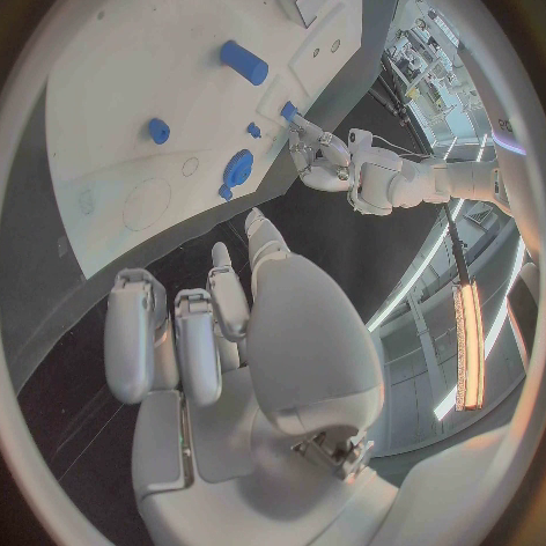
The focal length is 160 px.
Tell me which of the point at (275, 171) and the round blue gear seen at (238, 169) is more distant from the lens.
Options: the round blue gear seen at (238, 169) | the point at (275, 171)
the point at (275, 171)

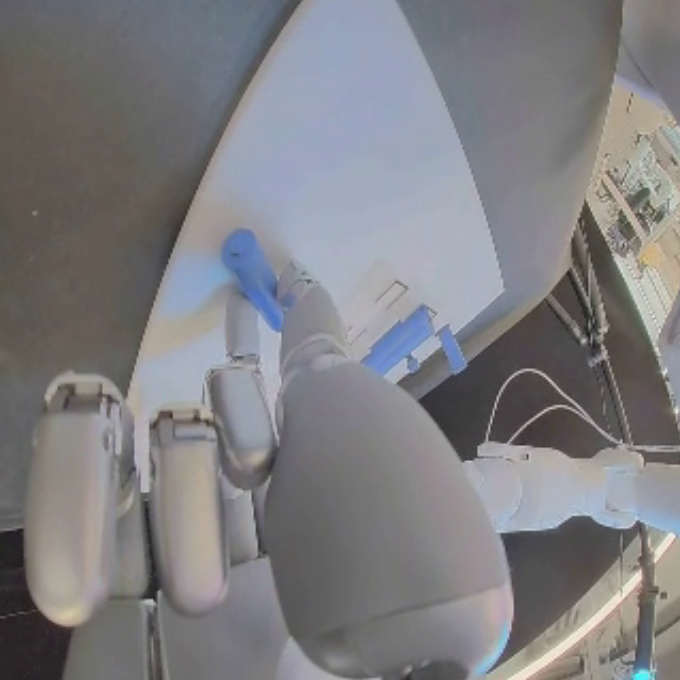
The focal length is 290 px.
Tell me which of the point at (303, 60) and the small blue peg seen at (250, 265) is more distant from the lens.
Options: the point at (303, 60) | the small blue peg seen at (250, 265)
the small blue peg seen at (250, 265)

